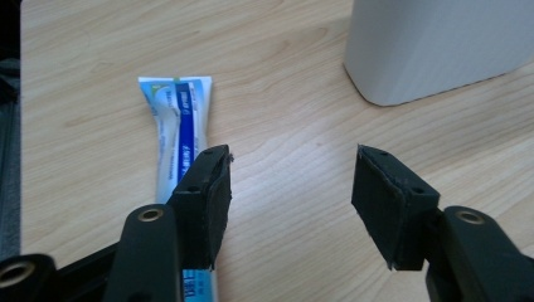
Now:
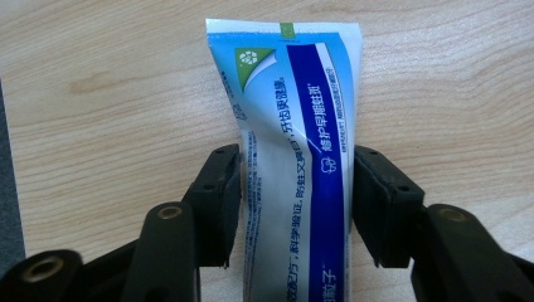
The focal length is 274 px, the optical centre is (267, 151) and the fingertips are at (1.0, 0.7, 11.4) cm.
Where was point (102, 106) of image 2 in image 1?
[82, 130]
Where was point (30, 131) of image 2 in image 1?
[36, 149]
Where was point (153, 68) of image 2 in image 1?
[113, 109]
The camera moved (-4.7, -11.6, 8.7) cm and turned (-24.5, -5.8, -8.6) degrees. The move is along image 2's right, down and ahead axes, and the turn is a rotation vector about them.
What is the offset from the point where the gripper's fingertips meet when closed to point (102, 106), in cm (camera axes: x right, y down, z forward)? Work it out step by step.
In image 1: (82, 130)
Lens distortion: small
With the camera's turn undone = (82, 130) rotated by (24.5, 5.8, 8.6) degrees = (110, -24)
Disparity in y = -24 − 106 = -130 px
Pixels from centre = -24 − 151 = -175 px
Depth = (focal length × move down − pixels from centre × move ahead) / disparity = (274 × (-11.6) − (-175) × 8.7) / (-130) = (-3178.4 − (-1522.5)) / (-130) = -1655.9 / (-130) = 12.7 cm
Right of the camera = (x − centre x) × depth / focal length = (102 − 267) × 12.7 / 274 = -7.6 cm
Down from the camera = (y − centre y) × depth / focal length = (106 − 151) × 12.7 / 274 = -2.1 cm
From the fingertips = (right, down, depth) − fingertips = (-7.6, -2.1, 12.7) − (1.0, 0.7, 11.4) = (-8.6, -2.8, 1.3) cm
Would the fingertips close on that exact spot? no
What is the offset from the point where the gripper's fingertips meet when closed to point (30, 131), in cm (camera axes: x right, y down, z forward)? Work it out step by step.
In image 1: (36, 149)
Lens distortion: small
With the camera's turn undone = (36, 149) rotated by (24.5, 5.8, 8.6) degrees = (67, -7)
Disparity in y = -7 − 131 = -138 px
Pixels from centre = -7 − 151 = -158 px
Depth = (focal length × move down − pixels from centre × move ahead) / disparity = (274 × (-11.6) − (-158) × 8.7) / (-138) = (-3178.4 − (-1374.6)) / (-138) = -1803.8 / (-138) = 13.1 cm
Right of the camera = (x − centre x) × depth / focal length = (30 − 267) × 13.1 / 274 = -11.3 cm
Down from the camera = (y − centre y) × depth / focal length = (131 − 151) × 13.1 / 274 = -1.0 cm
From the fingertips = (right, down, depth) − fingertips = (-11.3, -1.0, 13.1) − (1.0, 0.7, 11.4) = (-12.3, -1.7, 1.7) cm
Would the fingertips close on that exact spot? no
